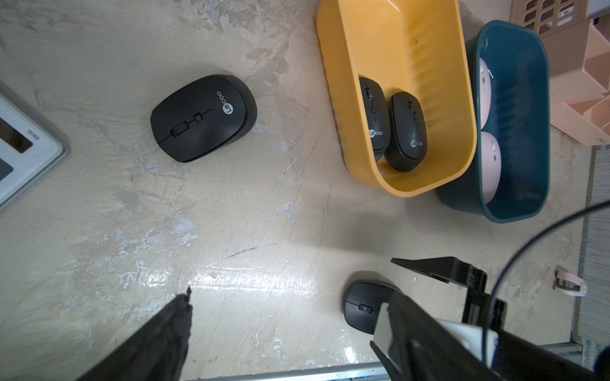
Input: how far between the point at (213, 68) and the point at (123, 351)
Measure in centimetres.
Output: 22.4
Input: Which has the larger distance to the camera, the point at (411, 236) or the point at (46, 300)?
Output: point at (411, 236)
Input: Say how much deeper the point at (213, 68) sits than the point at (123, 351). Measure in centimetres.
Output: 15.4
Input: depth check: the point at (528, 280) vs the point at (441, 81), which is farther
Output: point at (528, 280)
Input: 37 cm: is the point at (468, 65) farther than that from the camera? True or false?
Output: False.
Input: distance from the point at (468, 65) to the point at (528, 280)? Measure in centimetres.
Output: 42.9
